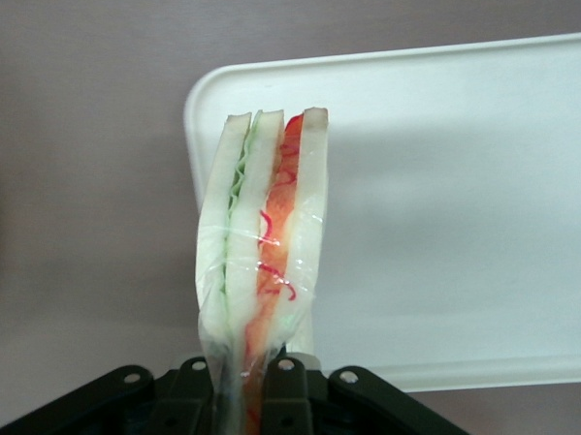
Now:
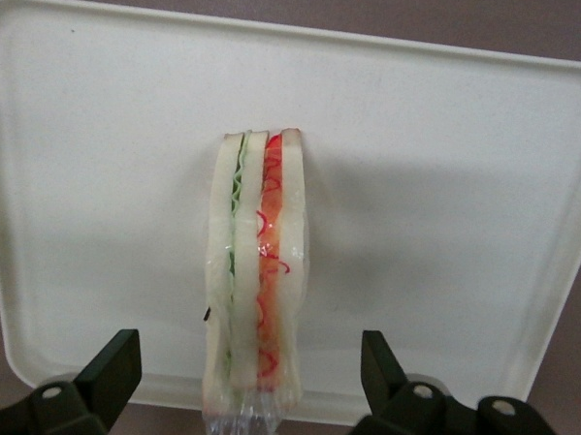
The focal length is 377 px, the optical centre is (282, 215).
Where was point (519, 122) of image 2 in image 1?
out of view
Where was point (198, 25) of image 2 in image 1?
[375, 59]
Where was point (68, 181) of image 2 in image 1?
hidden
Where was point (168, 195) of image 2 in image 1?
[356, 208]
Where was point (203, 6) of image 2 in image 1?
[378, 42]
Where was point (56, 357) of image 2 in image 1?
hidden
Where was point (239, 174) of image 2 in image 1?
moved
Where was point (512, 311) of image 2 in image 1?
out of view
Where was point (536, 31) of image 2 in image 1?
out of view
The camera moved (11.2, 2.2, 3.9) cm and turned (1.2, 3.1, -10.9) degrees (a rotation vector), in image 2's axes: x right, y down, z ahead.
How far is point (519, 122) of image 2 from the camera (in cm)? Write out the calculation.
In image 1: out of view, so can't triangulate
Depth ≈ 22.2 cm
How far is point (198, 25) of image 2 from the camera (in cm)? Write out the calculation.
In image 1: (375, 59)
Lens distortion: small
With the camera's turn undone = (375, 59) rotated by (-1.2, -3.1, 10.9) degrees = (379, 88)
Shift in x = 379 - 198 = 181 px
Pixels from centre = 379 - 282 = 97 px
Depth = (focal length · move right - pixels from centre · move ahead) / shift = (377 · 11.2 - 97 · 3.9) / 181 = (4222.4 - 378.3) / 181 = 3844.1 / 181 = 21.2 cm
